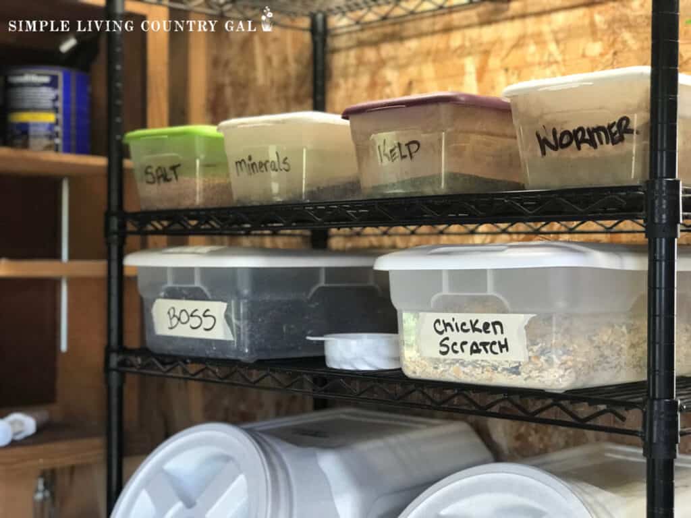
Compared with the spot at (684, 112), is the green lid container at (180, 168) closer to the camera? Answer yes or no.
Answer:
No.
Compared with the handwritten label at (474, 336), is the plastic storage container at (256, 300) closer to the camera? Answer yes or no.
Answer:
No.
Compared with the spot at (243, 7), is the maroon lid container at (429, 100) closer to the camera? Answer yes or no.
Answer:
Yes.
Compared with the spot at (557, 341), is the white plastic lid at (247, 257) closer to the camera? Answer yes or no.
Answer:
No.
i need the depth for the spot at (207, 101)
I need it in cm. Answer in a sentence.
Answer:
From the lens, the spot at (207, 101) is about 267.7 cm away.
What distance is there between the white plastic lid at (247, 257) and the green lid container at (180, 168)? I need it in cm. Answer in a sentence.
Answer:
The real-world distance between the white plastic lid at (247, 257) and the green lid container at (180, 168) is approximately 21.4 cm.
